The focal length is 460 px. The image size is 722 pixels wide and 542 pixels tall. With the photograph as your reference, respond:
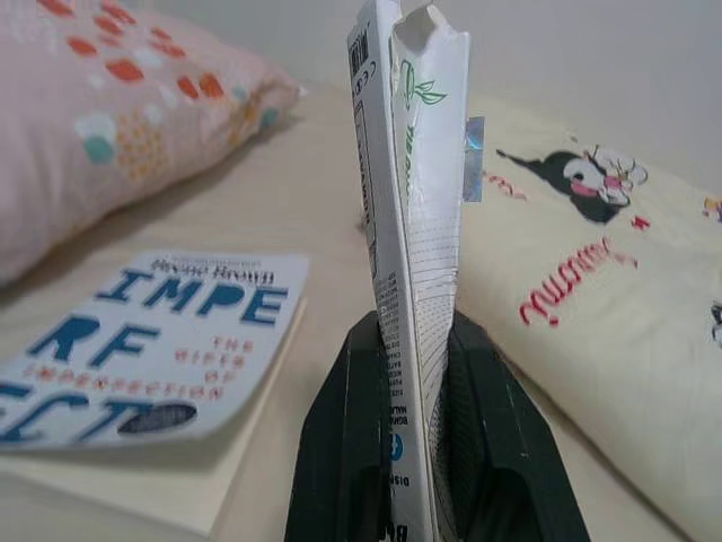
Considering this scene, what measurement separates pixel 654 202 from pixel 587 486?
51.1 cm

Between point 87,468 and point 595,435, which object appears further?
point 595,435

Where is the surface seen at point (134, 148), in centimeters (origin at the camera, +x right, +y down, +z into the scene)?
(-17.9, -9.1, 35.8)

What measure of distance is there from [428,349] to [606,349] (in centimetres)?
29.0

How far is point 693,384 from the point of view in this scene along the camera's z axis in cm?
29.5

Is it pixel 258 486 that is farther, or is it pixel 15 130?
pixel 15 130

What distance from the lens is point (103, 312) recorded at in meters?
0.289

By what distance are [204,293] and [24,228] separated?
0.367ft

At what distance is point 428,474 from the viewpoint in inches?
2.93

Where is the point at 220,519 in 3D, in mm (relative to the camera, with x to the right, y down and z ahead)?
(-67, 121, 215)

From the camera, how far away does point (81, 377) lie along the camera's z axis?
0.790 ft

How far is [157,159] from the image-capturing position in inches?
15.14

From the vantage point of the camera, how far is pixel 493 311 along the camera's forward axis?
0.367 m

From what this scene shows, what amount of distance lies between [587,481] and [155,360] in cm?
28.8

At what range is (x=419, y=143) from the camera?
3.79 inches

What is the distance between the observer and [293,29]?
0.834 meters

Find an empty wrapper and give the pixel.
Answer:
(412, 168)
